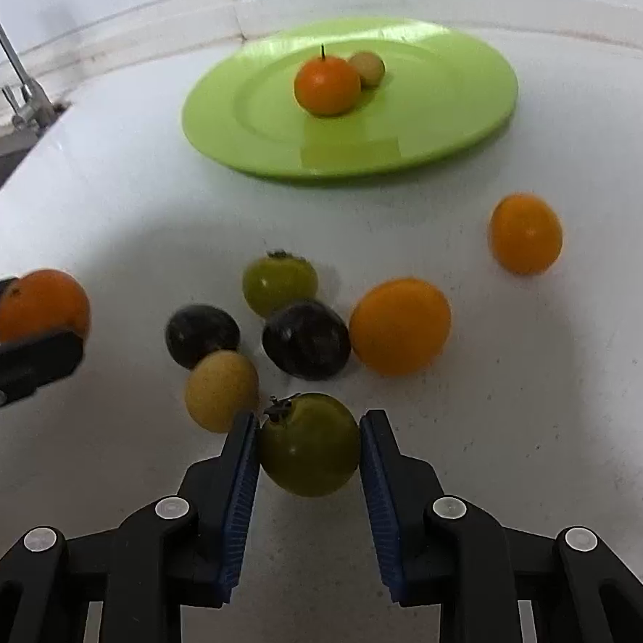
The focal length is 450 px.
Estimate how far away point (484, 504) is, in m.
0.127
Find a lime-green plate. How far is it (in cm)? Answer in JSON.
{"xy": [445, 94], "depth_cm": 25.2}
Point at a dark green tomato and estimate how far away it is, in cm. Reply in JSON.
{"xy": [308, 438], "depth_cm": 11.0}
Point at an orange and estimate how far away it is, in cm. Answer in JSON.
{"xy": [401, 323], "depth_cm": 14.2}
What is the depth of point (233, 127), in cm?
25.9
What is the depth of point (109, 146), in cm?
30.9
